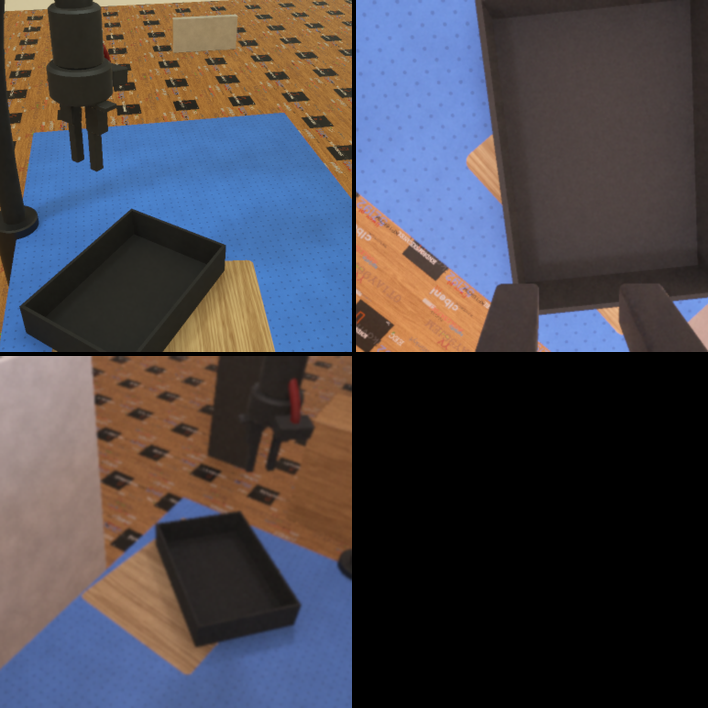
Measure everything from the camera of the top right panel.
Operator: Report the depth value at the bin at <610, 145>.
Robot: 35.8 cm
Operator: distance camera the surface at <361, 349>
Robot: 117.1 cm
Operator: I'd like to know the distance between the bin at <610, 145> and the surface at <441, 310>.
Robot: 97.6 cm
Operator: So is the surface at <467, 111> further from the camera than 90 cm, would you say?
Robot: No
Operator: Say the depth of the surface at <579, 79>.
Robot: 34.8 cm
Operator: How far is the surface at <672, 114> away from the surface at <607, 83>?
Robot: 7.4 cm
